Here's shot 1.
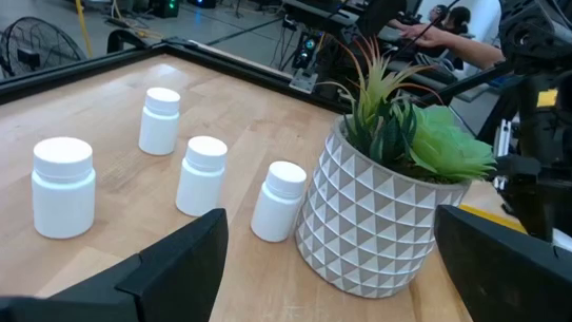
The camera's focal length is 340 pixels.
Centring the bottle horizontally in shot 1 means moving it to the right.
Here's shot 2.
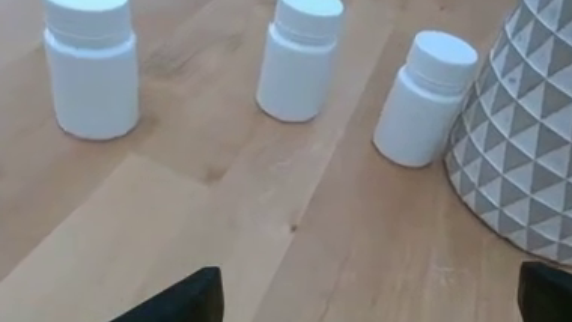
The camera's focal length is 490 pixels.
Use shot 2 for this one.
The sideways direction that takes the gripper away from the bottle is right.
